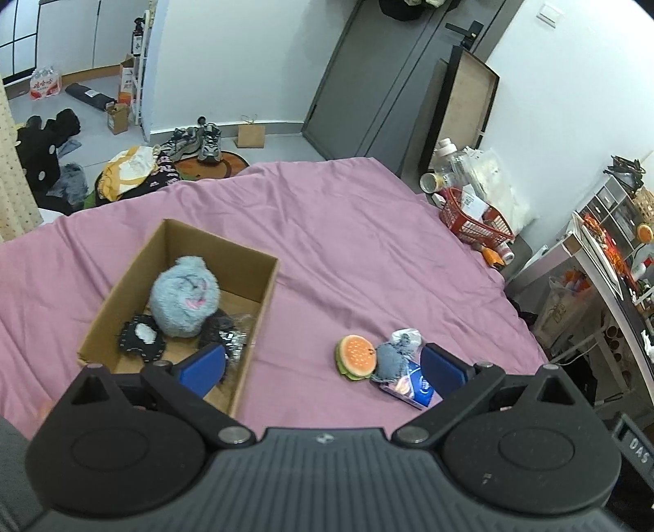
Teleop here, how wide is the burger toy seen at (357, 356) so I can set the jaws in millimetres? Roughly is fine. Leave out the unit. 51
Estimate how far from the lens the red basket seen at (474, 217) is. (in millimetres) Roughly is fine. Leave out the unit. 683
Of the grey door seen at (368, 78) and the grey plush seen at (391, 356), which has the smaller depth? grey plush
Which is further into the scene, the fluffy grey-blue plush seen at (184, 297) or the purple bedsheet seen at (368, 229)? purple bedsheet
